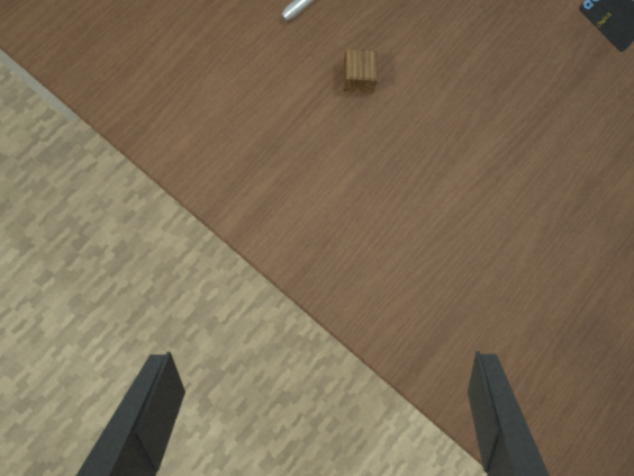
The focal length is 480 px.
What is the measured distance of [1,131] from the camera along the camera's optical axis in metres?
1.014

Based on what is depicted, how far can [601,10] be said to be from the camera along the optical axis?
0.398m

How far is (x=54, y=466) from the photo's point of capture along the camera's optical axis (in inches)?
36.44

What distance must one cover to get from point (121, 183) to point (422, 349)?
2.735 feet

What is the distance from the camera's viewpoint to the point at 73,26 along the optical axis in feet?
1.220

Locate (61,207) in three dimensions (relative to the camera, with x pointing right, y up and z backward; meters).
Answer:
(-0.504, 0.059, -0.997)

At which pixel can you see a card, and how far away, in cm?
(627,7), 40.0 cm

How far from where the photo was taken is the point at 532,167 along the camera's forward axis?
1.229 ft

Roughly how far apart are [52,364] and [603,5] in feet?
3.383

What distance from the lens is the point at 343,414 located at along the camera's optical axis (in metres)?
0.963

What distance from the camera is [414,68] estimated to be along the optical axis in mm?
382

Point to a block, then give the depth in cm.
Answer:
(360, 71), 35.3 cm

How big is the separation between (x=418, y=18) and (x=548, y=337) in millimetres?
274

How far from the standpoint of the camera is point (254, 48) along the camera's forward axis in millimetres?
377

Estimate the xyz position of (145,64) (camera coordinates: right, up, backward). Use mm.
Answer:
(-126, 128, -370)
